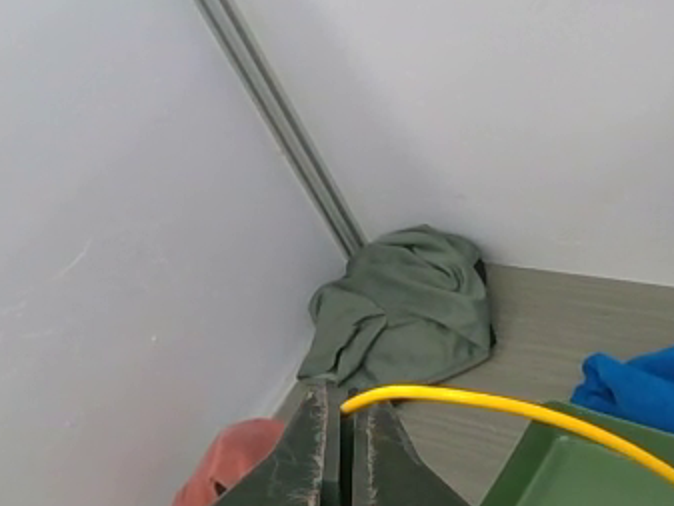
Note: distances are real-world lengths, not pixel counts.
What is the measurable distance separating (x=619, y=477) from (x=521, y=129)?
35.3 cm

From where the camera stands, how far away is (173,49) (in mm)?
884

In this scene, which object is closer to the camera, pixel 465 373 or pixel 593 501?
pixel 593 501

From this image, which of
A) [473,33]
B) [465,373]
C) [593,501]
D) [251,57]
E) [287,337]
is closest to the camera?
[593,501]

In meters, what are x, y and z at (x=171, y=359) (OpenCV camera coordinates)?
(-0.194, 0.125, 0.920)

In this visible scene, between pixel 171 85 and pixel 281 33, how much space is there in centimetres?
13.6

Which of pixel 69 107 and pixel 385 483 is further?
pixel 69 107

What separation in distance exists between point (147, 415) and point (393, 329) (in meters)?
0.303

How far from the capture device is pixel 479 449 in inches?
31.09

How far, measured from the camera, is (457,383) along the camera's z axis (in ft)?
2.845

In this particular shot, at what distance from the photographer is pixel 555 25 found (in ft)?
2.259

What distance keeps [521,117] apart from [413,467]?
727 millimetres

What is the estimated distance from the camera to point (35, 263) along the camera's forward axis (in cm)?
79.4

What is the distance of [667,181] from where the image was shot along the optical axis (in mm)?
738

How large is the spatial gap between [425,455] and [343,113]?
0.407m

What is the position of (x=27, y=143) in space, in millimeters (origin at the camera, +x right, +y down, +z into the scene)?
(-299, -105, 777)

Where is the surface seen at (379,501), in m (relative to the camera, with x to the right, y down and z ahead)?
(0.005, 0.028, 0.087)

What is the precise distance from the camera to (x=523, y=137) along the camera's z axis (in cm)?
80.5

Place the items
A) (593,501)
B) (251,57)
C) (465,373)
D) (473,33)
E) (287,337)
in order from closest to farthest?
(593,501) < (473,33) < (465,373) < (251,57) < (287,337)

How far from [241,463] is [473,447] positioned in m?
0.238

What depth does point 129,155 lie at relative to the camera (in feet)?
2.814

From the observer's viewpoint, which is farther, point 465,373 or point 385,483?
point 465,373

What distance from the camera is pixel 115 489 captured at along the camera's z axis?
0.882 m
